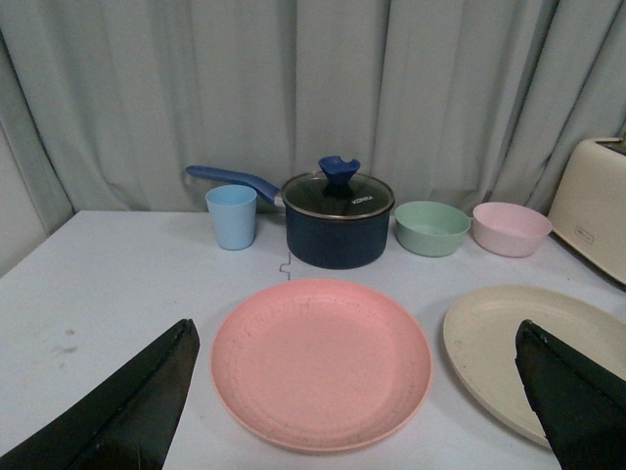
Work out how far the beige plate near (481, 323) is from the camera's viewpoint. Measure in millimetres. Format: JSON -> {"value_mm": 465}
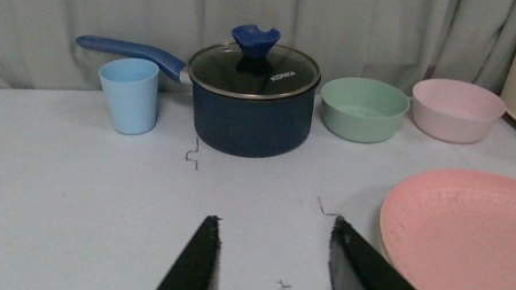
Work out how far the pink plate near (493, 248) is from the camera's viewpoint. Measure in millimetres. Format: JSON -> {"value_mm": 436}
